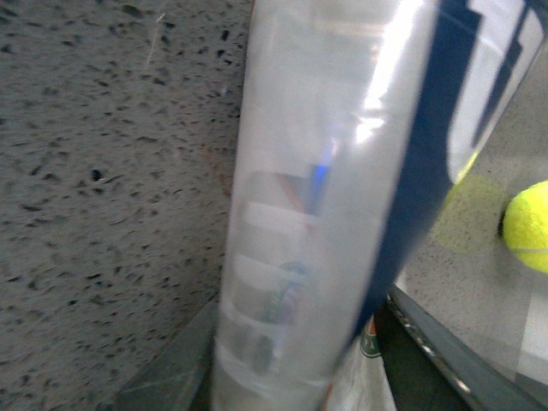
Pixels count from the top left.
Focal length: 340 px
**Question:** How far does the TCP still need to travel forward to reach the level of the tennis ball @ [526, 216]?
(A) 81 millimetres (B) 116 millimetres
**Answer:** (B) 116 millimetres

**Question:** Estimate the left/right move needed to align the gripper with the tennis ball @ [526, 216].
(A) left: 158 millimetres (B) right: 158 millimetres
**Answer:** (B) right: 158 millimetres

